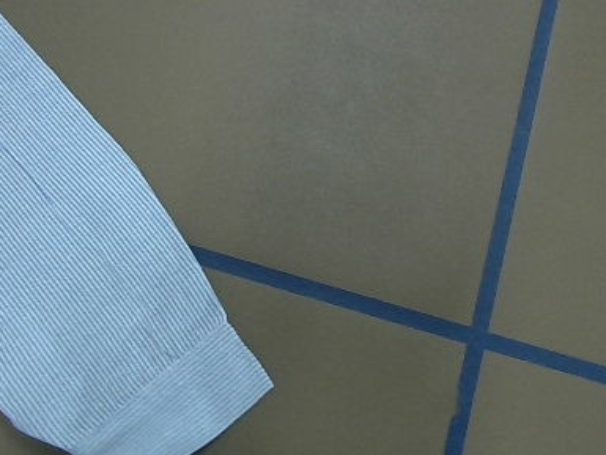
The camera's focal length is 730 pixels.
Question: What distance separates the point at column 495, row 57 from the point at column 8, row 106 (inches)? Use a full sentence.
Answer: The point at column 495, row 57 and the point at column 8, row 106 are 11.7 inches apart.

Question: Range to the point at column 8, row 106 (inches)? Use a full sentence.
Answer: The distance from the camera to the point at column 8, row 106 is 16.8 inches.

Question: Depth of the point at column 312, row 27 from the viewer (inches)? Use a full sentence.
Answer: The camera is separated from the point at column 312, row 27 by 18.0 inches.

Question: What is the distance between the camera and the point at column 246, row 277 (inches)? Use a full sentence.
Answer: The z-distance from the camera to the point at column 246, row 277 is 16.1 inches.

